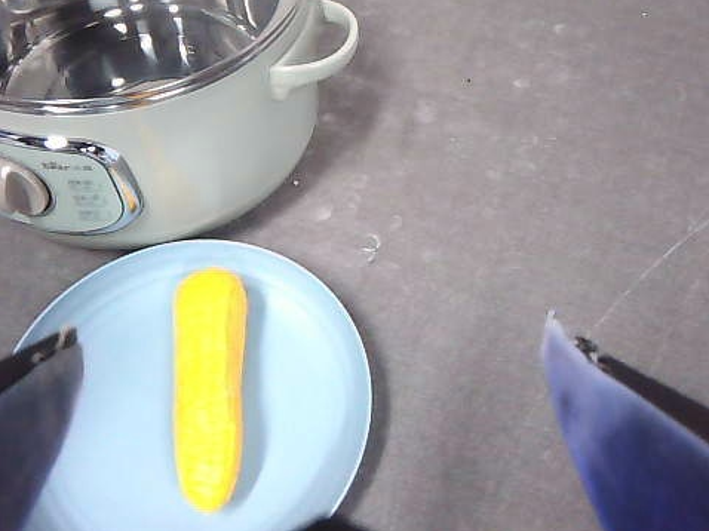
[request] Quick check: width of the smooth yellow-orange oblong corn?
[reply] 3.5 cm.
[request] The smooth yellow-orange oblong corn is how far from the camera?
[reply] 33.9 cm.
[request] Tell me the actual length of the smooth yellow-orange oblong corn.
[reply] 12.9 cm.
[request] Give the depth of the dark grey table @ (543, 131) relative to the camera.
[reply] 50.0 cm.
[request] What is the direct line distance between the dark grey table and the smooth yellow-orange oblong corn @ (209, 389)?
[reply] 31.4 cm.
